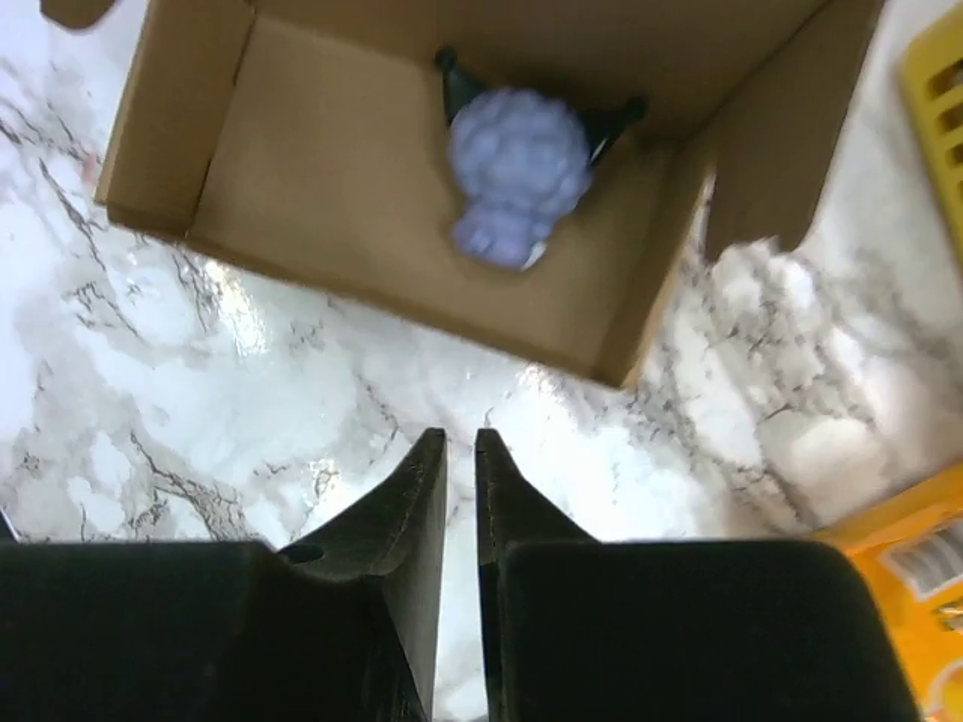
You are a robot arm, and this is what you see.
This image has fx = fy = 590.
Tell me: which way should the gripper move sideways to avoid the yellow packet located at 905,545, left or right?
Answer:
Left
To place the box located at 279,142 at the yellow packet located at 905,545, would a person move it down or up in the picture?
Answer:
Down
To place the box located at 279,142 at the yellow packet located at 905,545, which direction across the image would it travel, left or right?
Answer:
Right
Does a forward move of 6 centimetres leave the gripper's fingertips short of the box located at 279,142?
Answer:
Yep
